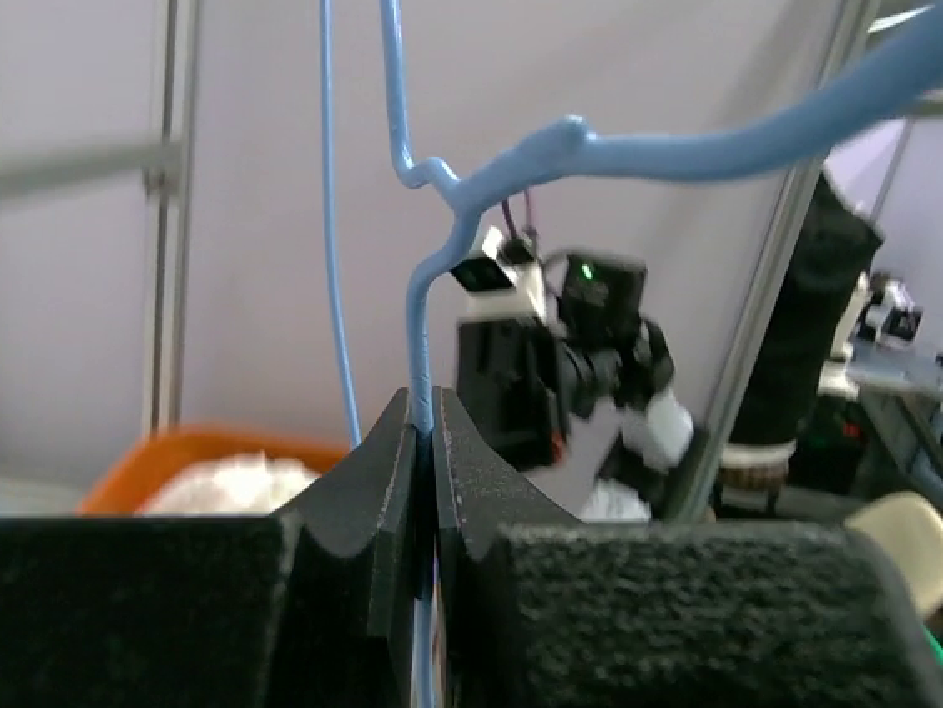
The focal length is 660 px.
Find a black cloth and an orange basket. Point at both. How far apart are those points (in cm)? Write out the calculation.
Black cloth: pixel (838, 242), depth ≈ 152.5 cm
Orange basket: pixel (164, 455), depth ≈ 78.9 cm
Difference across the image ≈ 132.7 cm
Depth difference = 152.5 - 78.9 = 73.6 cm
Distance = √(difference across the image² + depth difference²) = √(132.7² + 73.6²) = 151.7 cm
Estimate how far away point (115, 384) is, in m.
0.926
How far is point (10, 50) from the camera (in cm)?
79.2
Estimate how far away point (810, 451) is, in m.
2.558
